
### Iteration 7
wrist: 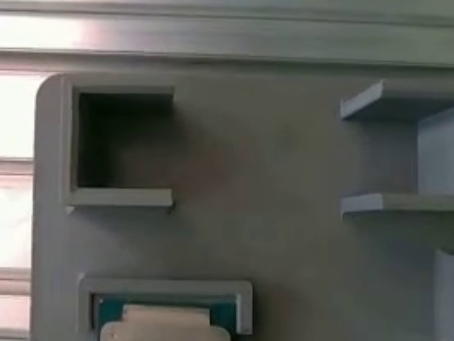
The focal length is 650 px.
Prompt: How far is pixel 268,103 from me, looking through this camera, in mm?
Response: 235 mm

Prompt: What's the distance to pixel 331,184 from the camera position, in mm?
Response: 235 mm

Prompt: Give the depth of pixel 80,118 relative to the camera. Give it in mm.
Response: 192 mm

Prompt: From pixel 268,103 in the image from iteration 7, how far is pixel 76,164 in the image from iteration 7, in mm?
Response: 78 mm


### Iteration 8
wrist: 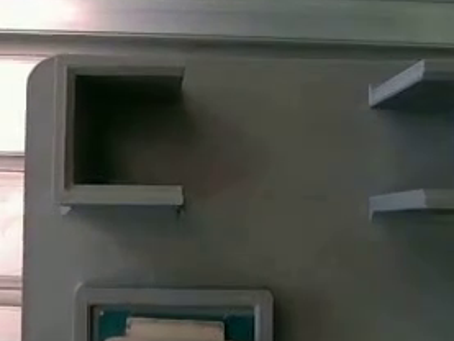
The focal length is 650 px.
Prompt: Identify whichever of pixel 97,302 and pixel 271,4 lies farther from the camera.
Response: pixel 271,4

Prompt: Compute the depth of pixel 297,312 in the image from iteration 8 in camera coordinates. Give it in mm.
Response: 205 mm

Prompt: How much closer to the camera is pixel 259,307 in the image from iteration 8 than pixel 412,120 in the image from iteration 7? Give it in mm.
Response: 44 mm

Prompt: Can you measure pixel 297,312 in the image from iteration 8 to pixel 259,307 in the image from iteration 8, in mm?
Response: 19 mm

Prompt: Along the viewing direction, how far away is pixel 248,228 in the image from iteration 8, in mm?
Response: 205 mm

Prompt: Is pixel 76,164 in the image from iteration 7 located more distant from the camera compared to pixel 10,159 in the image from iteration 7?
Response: no

